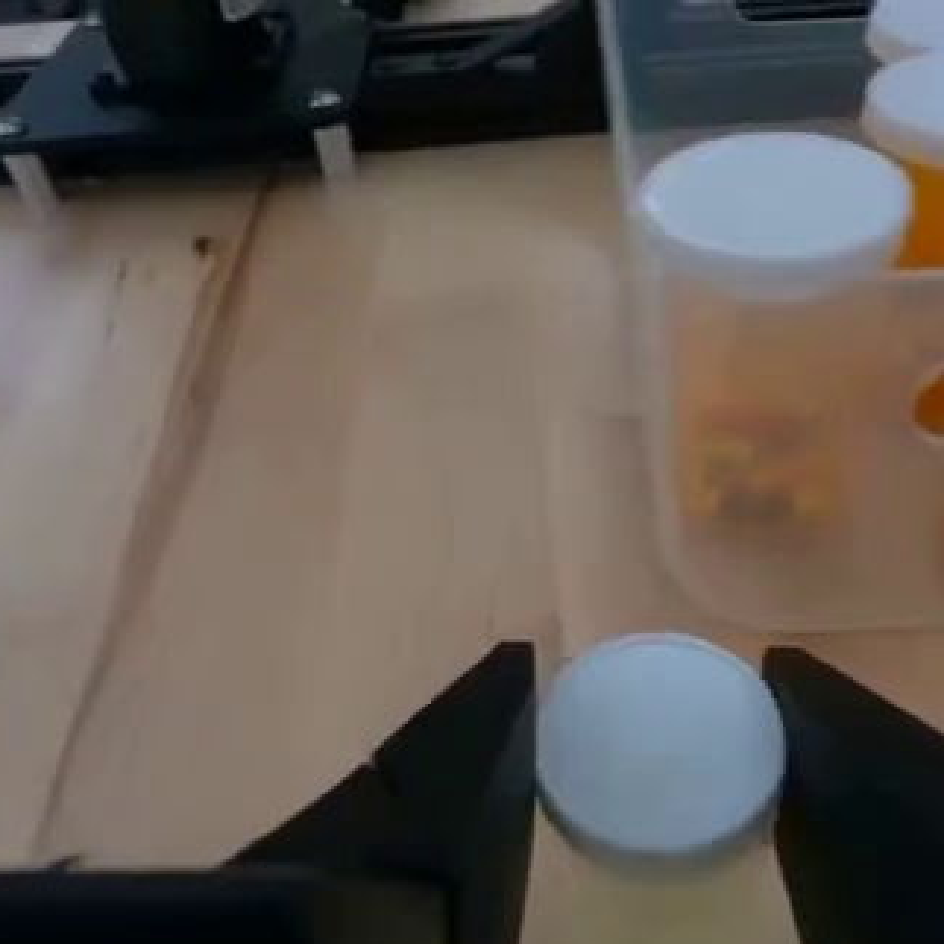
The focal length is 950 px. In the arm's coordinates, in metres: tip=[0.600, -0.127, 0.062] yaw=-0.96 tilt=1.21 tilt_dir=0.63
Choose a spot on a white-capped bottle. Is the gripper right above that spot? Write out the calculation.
White-capped bottle: at (658, 787)
Going straight down, the gripper lands at: (665, 702)
Offset right in the image ≈ -0.002 m
Offset up in the image ≈ -0.015 m
Image right, in the arm's axes = (cos(yaw), sin(yaw)) = (cos(-0.96), sin(-0.96)) = (0.574, -0.819)
Image up, in the arm's axes = (-sin(yaw), cos(yaw)) = (0.819, 0.574)
Move = offset right × image right + offset up × image up = -0.002 × (0.574, -0.819) + (-0.015) × (0.819, 0.574) = (-0.013, -0.007) m
Goal = tip + move = (0.600, -0.127) + (-0.013, -0.007) = (0.587, -0.134) m
Length of the move = √((-0.013)² + (-0.007)²) = 0.015 m
Lined up (within 0.02 m)? 0.015 < 0.02, so yes
